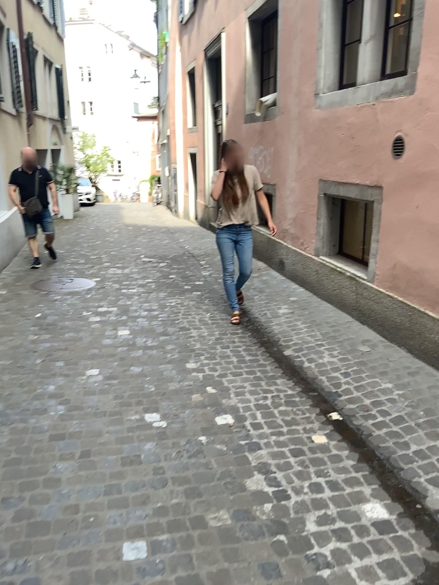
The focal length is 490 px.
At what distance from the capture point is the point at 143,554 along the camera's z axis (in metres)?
1.87

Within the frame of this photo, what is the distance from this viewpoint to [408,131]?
11.2 ft

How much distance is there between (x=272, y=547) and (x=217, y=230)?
302 cm

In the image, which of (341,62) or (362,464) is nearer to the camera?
(362,464)

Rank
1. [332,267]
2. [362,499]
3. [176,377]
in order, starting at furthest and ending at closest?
[332,267] > [176,377] > [362,499]

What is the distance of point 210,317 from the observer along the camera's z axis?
4.76m

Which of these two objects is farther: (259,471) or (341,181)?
(341,181)

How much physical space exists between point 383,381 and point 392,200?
1.34 metres

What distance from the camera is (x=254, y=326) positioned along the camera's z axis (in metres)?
4.49

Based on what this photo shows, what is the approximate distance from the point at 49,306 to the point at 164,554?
344 centimetres

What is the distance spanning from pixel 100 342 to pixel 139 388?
0.91 m

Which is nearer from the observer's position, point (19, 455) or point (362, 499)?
point (362, 499)

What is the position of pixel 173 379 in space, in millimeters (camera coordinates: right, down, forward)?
(-317, 605, 3406)

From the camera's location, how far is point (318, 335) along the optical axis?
163 inches

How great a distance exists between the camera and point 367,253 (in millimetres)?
4350

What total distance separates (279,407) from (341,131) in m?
2.56

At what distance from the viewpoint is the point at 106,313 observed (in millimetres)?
4740

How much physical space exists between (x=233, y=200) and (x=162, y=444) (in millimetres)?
2404

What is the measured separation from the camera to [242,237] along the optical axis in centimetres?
444

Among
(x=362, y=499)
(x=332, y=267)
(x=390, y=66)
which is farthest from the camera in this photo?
(x=332, y=267)

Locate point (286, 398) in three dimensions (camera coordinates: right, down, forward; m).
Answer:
(0.44, 0.69, 3.19)

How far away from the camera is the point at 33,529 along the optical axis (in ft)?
6.46

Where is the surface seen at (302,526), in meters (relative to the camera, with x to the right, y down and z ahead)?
(0.35, 0.98, 2.07)
